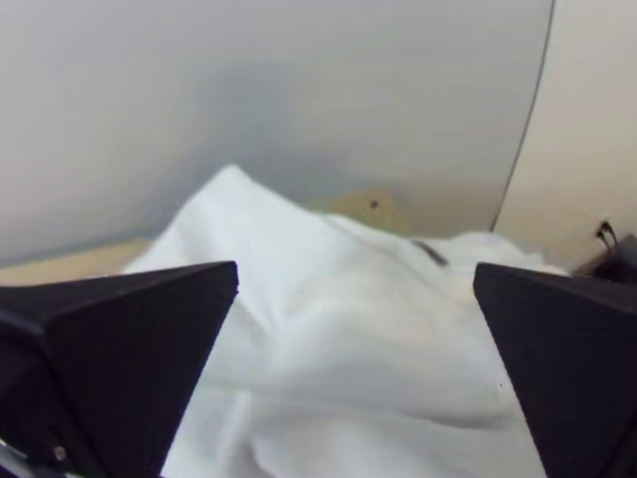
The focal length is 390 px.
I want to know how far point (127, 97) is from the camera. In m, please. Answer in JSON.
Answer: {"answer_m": 0.311}
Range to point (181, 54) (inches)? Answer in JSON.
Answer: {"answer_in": 11.8}
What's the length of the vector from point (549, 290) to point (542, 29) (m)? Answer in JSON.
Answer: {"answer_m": 0.501}
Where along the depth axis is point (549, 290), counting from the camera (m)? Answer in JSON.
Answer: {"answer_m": 0.068}
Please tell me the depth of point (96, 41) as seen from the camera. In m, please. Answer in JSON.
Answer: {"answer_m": 0.263}
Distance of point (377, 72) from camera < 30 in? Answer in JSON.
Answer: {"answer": true}
